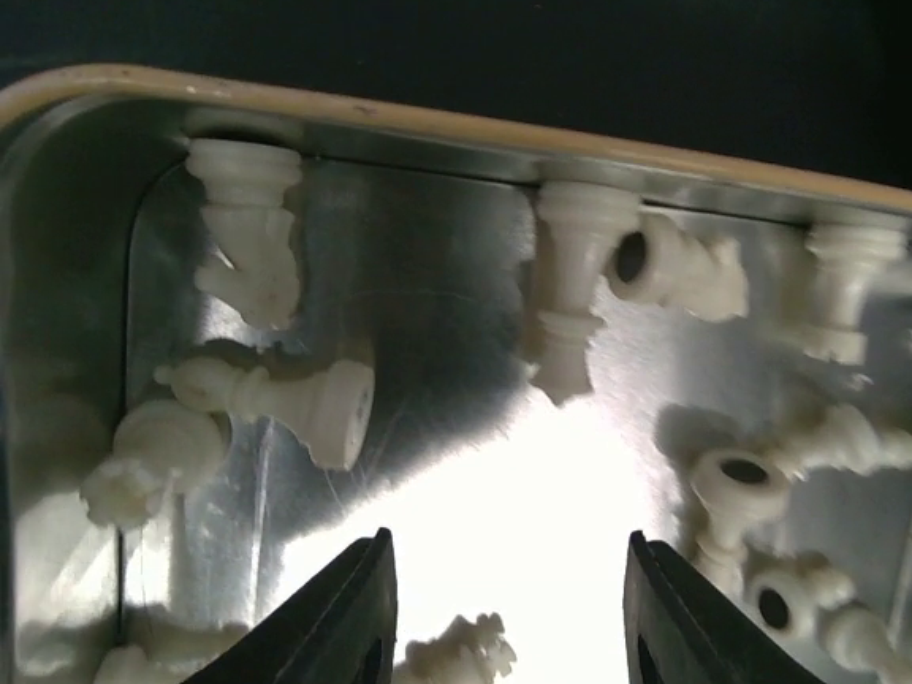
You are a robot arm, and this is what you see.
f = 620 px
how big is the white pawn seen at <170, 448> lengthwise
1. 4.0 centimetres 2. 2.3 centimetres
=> 2
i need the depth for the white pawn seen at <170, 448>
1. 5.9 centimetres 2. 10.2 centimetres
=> 2
